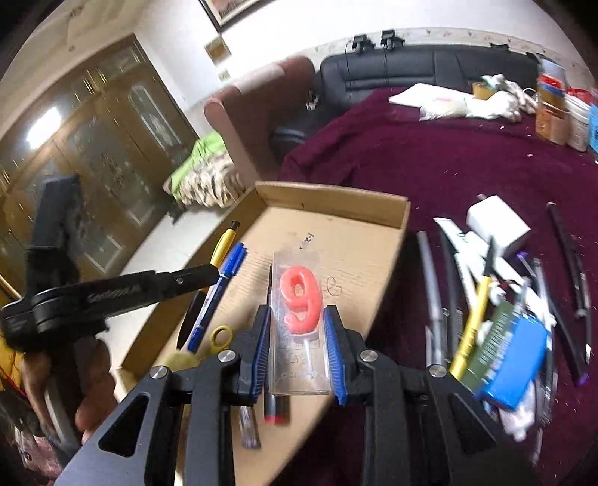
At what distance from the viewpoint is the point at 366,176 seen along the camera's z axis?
0.984 feet

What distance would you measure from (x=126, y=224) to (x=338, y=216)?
291.2 centimetres

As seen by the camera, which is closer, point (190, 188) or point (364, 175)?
point (364, 175)

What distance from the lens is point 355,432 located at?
0.395 ft

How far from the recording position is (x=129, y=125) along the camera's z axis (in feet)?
6.295

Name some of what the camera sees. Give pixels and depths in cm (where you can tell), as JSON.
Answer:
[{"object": "yellow pen", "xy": [223, 245], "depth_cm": 19.9}, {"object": "blue box", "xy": [516, 369]}, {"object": "white charger", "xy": [496, 224]}]

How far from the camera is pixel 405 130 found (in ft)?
1.152

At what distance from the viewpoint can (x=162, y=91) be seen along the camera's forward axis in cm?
208.9

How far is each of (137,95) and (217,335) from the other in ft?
10.683

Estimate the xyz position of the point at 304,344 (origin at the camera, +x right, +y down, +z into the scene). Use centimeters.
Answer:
(0.3, 4.7, 11.0)

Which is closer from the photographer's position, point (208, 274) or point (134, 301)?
point (134, 301)

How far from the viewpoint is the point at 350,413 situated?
13.0 cm

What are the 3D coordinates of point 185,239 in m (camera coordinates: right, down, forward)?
(-1.030, -0.104, 1.921)

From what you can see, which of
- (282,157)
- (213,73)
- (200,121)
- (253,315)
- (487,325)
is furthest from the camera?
(200,121)

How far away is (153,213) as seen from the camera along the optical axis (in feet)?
8.128

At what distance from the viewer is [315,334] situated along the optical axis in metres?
0.113

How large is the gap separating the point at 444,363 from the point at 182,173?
7.713 ft

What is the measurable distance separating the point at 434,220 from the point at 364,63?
4.805ft
